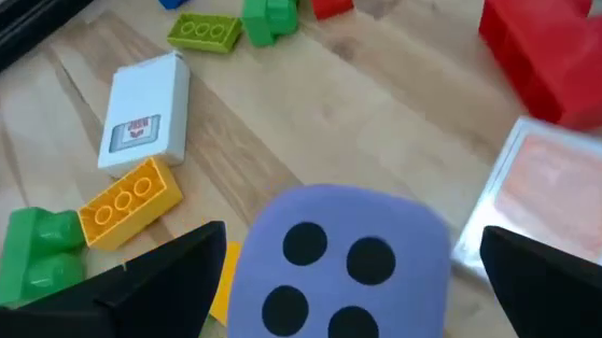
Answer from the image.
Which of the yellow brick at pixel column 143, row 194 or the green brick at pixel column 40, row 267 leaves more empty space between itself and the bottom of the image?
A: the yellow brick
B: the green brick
A
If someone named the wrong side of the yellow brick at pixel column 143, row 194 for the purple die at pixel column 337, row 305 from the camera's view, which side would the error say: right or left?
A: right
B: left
B
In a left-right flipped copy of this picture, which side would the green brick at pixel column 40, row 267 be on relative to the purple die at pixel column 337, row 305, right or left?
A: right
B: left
A
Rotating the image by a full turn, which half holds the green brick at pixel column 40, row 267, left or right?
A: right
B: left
B
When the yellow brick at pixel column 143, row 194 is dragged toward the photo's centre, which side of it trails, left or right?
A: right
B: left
B
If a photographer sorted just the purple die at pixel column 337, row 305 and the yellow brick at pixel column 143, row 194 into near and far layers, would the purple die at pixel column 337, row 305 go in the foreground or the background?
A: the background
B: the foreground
B
